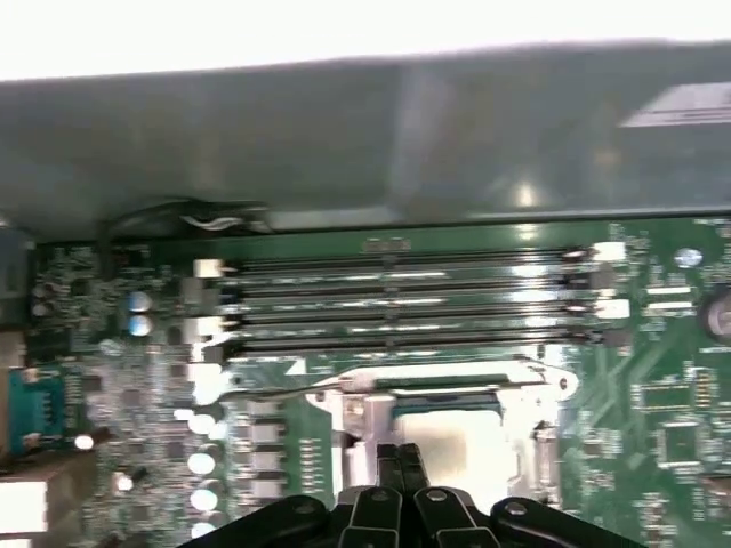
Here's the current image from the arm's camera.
the green motherboard @ 138,354 to the spot at pixel 603,227 straight line (centimetres): 18.9
the spot at pixel 280,270 to the spot at pixel 271,513 straight line (centimetres): 9.4
the spot at pixel 724,375 to the spot at pixel 721,353 straight line (centimetres): 0.9
the spot at pixel 30,244 to the spot at pixel 436,280 straight line (centimetres): 16.1
the spot at pixel 721,353 depth (centimetres): 17.6
